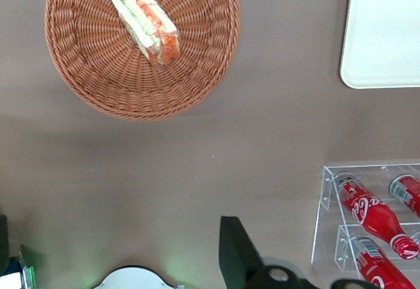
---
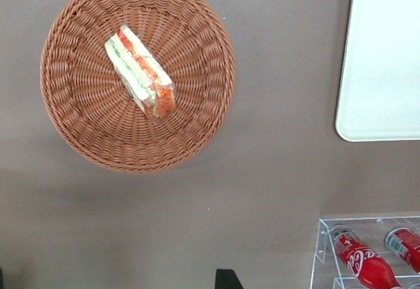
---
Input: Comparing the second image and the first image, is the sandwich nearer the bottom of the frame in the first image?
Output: no
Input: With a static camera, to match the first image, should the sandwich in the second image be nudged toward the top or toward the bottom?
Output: toward the top
